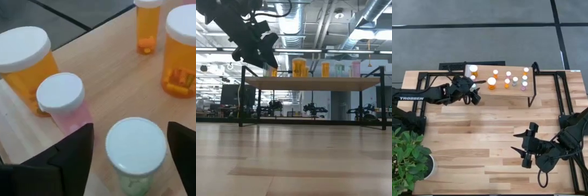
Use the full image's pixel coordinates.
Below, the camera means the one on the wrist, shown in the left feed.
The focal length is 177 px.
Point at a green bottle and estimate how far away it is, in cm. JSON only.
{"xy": [134, 155], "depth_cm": 7.2}
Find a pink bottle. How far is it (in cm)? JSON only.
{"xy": [64, 103], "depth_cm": 9.3}
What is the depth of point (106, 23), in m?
0.26
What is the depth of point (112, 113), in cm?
15.7
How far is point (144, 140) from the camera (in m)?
0.07
